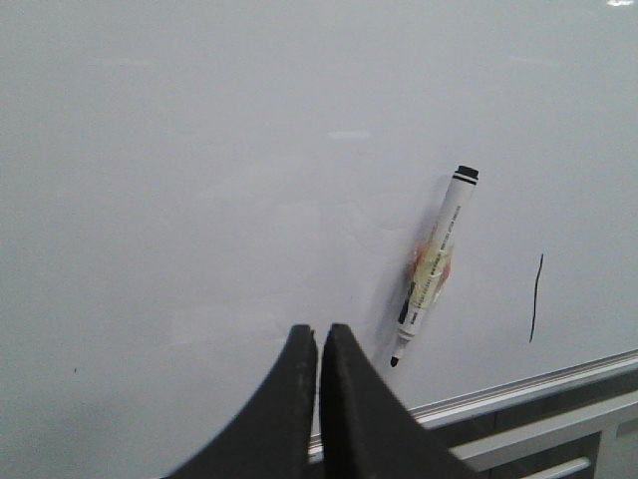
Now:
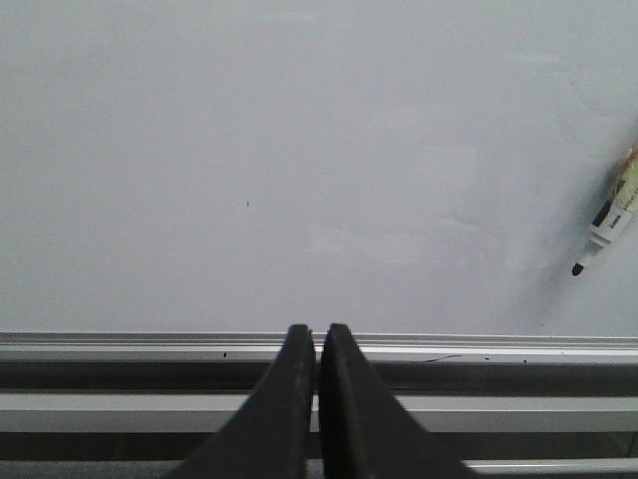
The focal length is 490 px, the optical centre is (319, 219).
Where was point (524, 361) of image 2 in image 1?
hidden
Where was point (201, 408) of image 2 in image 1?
out of view
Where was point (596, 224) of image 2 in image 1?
[401, 321]
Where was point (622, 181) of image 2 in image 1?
[413, 283]
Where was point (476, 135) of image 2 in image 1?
[287, 263]
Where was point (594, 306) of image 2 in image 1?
[416, 385]
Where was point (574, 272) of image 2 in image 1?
[392, 364]
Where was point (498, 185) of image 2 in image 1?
[315, 301]
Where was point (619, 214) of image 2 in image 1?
[415, 311]
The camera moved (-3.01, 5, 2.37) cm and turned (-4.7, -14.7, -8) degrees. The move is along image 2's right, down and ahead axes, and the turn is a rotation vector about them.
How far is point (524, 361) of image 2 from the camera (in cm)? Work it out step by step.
In image 1: hidden, so can't triangulate
Depth by eye ≈ 32.0 cm
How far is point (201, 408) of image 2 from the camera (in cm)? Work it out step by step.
In image 1: out of view, so can't triangulate
Depth by eye ≈ 32.4 cm
